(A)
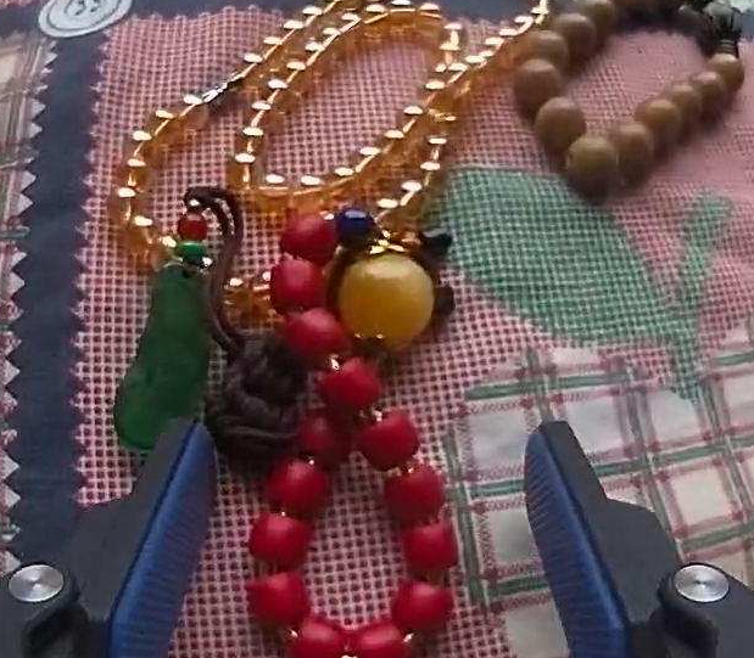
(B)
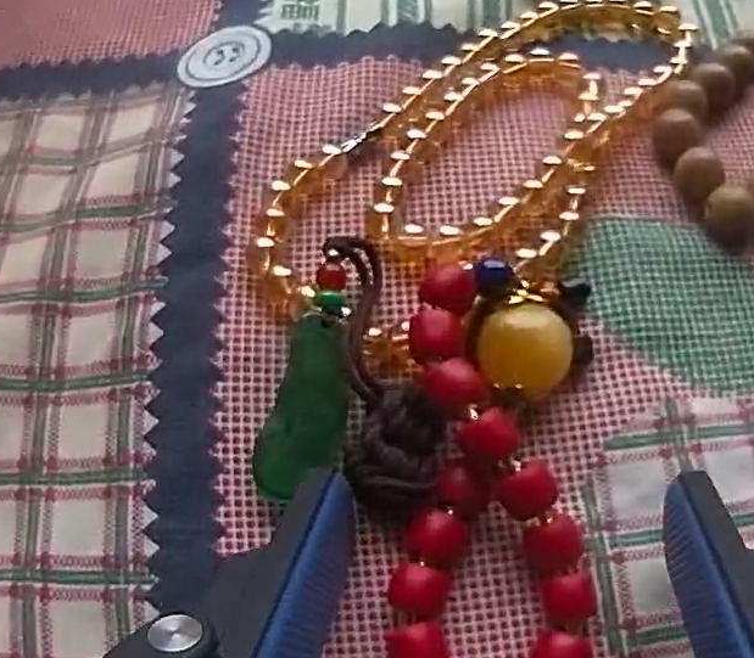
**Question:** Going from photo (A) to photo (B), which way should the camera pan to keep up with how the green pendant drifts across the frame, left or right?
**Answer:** right

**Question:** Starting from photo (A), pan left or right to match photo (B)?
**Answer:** left

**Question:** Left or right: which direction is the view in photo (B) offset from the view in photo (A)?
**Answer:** left

